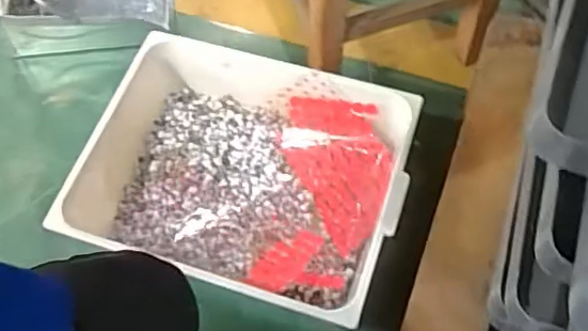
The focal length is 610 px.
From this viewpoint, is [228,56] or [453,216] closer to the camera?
[453,216]

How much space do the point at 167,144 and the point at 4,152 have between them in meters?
0.240

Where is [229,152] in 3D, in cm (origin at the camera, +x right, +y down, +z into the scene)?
(-8.4, -1.7, 80.2)

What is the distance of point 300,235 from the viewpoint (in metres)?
0.750

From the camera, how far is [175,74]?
0.836 m

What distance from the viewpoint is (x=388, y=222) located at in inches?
25.92

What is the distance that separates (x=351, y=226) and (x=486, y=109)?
21.1cm

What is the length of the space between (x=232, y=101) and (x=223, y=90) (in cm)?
2.0

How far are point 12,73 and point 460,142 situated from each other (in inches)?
26.26

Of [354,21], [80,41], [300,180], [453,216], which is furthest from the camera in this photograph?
[80,41]

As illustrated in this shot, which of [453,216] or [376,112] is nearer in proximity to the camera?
[453,216]

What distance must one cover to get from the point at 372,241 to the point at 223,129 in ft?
0.880

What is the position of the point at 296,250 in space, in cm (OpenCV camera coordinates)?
(0.3, 10.0, 72.6)

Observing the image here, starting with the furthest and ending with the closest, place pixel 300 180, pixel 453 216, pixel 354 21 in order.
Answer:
pixel 300 180 → pixel 354 21 → pixel 453 216

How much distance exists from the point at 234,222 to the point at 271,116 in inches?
5.96

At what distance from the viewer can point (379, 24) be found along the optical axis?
728mm

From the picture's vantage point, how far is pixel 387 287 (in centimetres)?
73.3

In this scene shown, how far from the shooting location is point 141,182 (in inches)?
31.13

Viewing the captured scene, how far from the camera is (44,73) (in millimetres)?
917

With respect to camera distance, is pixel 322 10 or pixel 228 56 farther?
pixel 228 56

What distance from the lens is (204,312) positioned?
2.412 ft

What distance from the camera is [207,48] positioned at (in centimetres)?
78.2

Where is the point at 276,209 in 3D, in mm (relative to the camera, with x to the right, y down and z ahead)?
(-22, 56, 775)
